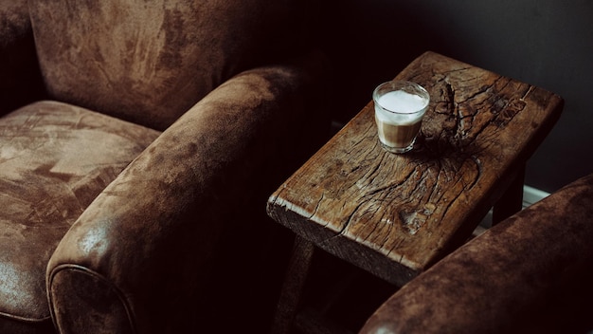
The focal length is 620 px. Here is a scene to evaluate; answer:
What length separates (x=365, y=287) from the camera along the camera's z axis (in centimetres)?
182

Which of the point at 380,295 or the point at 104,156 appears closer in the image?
the point at 104,156

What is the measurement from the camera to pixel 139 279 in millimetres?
1024

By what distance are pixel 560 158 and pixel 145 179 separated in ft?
3.93

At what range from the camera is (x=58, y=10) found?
1.60 metres

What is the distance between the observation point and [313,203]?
1102mm

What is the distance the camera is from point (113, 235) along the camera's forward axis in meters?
1.03

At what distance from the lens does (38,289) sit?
1159 millimetres

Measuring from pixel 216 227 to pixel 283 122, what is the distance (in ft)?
1.00

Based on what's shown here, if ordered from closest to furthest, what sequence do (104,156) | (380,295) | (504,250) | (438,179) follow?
(504,250) < (438,179) < (104,156) < (380,295)

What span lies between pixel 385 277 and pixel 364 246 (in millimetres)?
66

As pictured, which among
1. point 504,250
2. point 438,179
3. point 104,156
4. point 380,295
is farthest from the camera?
point 380,295

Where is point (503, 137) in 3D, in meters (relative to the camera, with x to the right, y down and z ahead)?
(0.41, -0.06, 1.24)

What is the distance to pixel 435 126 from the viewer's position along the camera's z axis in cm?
126

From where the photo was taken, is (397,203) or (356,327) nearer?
(397,203)

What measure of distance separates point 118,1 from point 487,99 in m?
0.91

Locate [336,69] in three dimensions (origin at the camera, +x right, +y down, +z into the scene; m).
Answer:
(0.13, -0.31, 1.99)

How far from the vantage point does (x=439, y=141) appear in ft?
4.05

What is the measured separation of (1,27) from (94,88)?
28 cm

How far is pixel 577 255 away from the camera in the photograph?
3.14ft

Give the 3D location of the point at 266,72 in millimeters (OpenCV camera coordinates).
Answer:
(-69, -217, 1435)

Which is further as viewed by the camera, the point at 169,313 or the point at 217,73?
the point at 217,73

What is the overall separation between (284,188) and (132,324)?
35 cm
